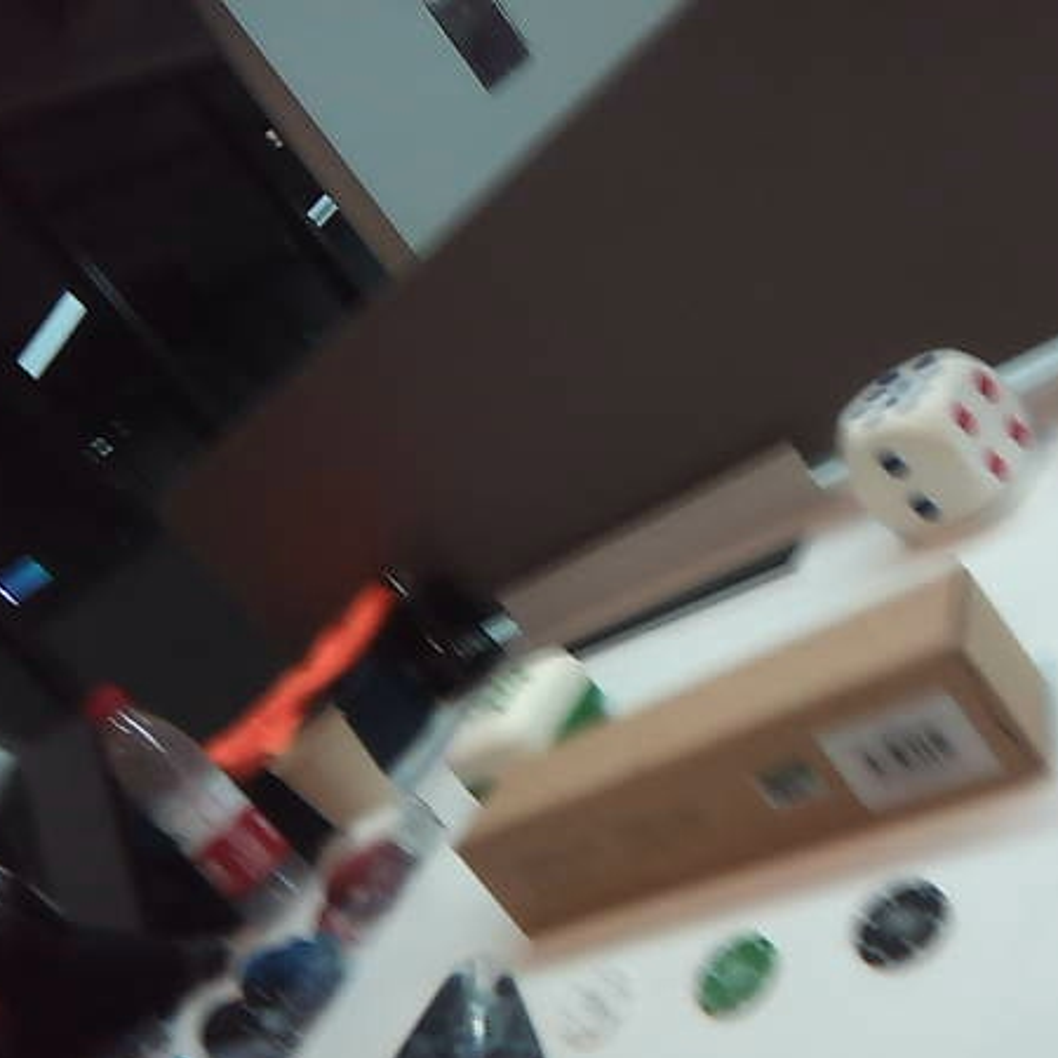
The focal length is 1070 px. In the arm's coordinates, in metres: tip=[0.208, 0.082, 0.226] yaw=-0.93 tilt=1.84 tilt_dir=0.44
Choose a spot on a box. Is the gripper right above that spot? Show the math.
Box: pixel (755, 777)
Going straight down, the gripper lands: below the image
Offset right in the image ≈ -0.015 m
Offset up in the image ≈ 0.350 m
Image right, in the arm's axes = (cos(yaw), sin(yaw)) = (cos(-0.93), sin(-0.93)) = (0.598, -0.802)
Image up, in the arm's axes = (-sin(yaw), cos(yaw)) = (0.802, 0.598)
Move = offset right * image right + offset up * image up = -0.015 * (0.598, -0.802) + 0.350 * (0.802, 0.598) = (0.272, 0.221) m
Goal = tip + move = (0.208, 0.082) + (0.272, 0.221) = (0.480, 0.303) m
Length of the move = sqrt(0.272^2 + 0.221^2) = 0.350 m
Lined up (within 0.02 m)? 0.350 >= 0.02, so no
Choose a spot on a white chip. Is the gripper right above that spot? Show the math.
White chip: pixel (600, 1000)
Going straight down, the gripper lands: below the image
Offset right in the image ≈ -0.132 m
Offset up in the image ≈ 0.347 m
Image right, in the arm's axes = (cos(yaw), sin(yaw)) = (cos(-0.93), sin(-0.93)) = (0.598, -0.802)
Image up, in the arm's axes = (-sin(yaw), cos(yaw)) = (0.802, 0.598)
Move = offset right * image right + offset up * image up = -0.132 * (0.598, -0.802) + 0.347 * (0.802, 0.598) = (0.199, 0.313) m
Goal = tip + move = (0.208, 0.082) + (0.199, 0.313) = (0.407, 0.395) m
Length of the move = sqrt(0.199^2 + 0.313^2) = 0.371 m
Lined up (within 0.02 m)? 0.371 >= 0.02, so no
